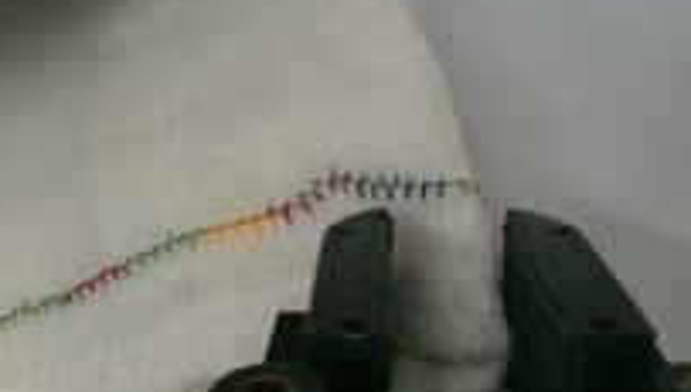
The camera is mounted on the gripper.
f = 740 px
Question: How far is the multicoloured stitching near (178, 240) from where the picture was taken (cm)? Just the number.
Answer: 10.6

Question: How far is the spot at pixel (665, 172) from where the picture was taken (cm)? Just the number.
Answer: 11.5

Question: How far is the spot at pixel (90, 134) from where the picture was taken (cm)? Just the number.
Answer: 13.8

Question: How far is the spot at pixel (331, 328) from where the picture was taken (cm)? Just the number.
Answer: 6.9

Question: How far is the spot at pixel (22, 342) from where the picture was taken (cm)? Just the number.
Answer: 11.1

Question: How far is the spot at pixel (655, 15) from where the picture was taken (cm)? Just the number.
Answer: 13.0

